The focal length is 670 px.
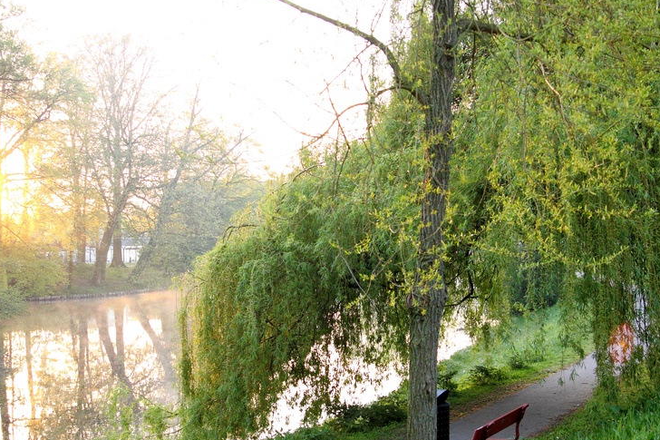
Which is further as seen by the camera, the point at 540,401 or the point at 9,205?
the point at 9,205

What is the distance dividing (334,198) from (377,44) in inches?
58.1

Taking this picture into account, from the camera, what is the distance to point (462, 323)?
11639 millimetres

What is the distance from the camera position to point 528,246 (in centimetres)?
731

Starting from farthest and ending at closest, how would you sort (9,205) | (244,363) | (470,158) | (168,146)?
(168,146)
(9,205)
(244,363)
(470,158)

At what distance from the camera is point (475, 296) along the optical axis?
1069 centimetres

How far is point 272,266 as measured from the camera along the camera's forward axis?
31.3 feet

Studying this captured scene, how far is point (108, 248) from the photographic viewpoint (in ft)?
129

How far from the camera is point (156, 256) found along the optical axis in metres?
37.1

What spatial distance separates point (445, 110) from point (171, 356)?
17059 millimetres

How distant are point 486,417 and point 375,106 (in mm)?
6532

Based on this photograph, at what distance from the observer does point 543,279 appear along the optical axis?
28.5 feet

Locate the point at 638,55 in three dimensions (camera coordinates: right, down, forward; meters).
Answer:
(2.39, -1.27, 5.37)

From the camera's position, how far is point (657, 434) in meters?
6.25

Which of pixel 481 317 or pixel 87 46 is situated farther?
pixel 87 46

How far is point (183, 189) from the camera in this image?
121 feet

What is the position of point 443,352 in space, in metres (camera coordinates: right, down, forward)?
(2.42, 2.83, 14.26)

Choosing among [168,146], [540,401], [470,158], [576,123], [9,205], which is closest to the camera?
[576,123]

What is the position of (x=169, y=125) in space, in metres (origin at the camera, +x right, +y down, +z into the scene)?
(-9.09, -5.34, 37.98)

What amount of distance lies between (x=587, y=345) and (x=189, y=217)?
24.7 meters

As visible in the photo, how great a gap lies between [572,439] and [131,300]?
3190cm

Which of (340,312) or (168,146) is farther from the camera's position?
(168,146)

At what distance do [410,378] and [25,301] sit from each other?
27309mm
